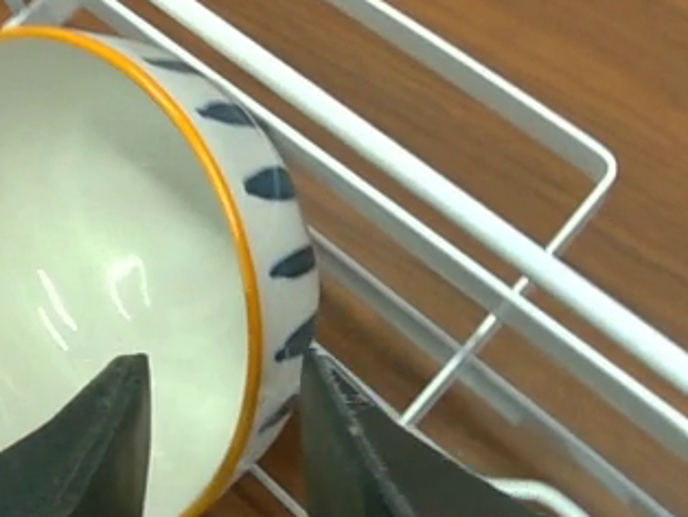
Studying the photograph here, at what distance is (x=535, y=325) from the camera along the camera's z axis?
16.5 cm

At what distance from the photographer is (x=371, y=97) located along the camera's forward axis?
30.9 cm

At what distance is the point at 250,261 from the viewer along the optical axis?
0.150 metres

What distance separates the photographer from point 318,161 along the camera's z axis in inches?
7.11

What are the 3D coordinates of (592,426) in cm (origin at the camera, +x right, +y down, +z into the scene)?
(7.1, 4.9, 26.1)

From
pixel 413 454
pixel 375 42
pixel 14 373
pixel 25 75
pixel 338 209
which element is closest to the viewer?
pixel 413 454

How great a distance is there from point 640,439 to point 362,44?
0.531 feet

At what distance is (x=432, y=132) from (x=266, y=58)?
0.532ft

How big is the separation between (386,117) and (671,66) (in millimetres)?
96

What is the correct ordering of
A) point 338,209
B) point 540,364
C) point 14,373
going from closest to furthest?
point 14,373
point 540,364
point 338,209

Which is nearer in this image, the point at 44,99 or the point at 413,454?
the point at 413,454

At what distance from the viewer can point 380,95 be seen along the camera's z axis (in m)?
0.309

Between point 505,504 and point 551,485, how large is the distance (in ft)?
0.592

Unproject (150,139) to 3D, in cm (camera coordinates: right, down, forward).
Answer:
(-4.3, -2.7, 18.9)

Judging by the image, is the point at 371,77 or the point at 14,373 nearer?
the point at 14,373

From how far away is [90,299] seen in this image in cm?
20.6

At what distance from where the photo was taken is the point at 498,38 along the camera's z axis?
0.315 metres

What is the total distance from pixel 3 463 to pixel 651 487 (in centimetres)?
20.9

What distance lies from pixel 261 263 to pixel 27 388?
0.284ft

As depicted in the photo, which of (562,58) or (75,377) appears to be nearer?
(75,377)

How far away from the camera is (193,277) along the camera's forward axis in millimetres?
199

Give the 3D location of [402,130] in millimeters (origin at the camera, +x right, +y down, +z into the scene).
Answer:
(19, -44, 303)

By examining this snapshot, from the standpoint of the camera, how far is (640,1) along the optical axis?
0.317m
